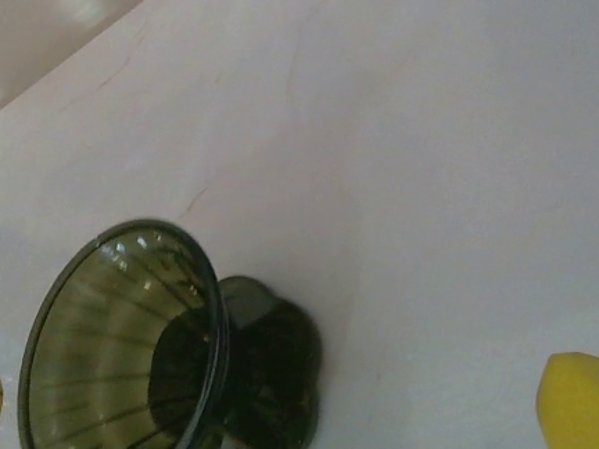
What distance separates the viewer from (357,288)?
0.250m

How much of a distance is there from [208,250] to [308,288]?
7.1cm

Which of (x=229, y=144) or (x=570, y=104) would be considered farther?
(x=229, y=144)

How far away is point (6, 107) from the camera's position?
51.1 cm

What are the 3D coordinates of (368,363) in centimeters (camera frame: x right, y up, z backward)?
(2.8, -5.8, -23.6)

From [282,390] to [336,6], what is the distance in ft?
0.714

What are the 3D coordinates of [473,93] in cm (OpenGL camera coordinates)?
(8.0, 6.0, -25.2)

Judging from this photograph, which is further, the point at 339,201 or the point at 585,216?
the point at 339,201

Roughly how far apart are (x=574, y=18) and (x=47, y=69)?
44.9 cm

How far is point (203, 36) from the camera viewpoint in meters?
0.376

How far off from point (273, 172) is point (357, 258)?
0.241 feet

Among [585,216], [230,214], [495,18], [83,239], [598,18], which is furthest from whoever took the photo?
[83,239]

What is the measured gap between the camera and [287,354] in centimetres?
24.4

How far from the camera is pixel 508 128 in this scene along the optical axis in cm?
23.8

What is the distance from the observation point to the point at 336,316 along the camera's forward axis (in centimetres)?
25.1

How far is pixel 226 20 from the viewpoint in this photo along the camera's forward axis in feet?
1.211

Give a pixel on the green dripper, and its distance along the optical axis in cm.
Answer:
[118,377], 24.0 cm

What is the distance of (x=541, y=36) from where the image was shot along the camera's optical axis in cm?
24.4
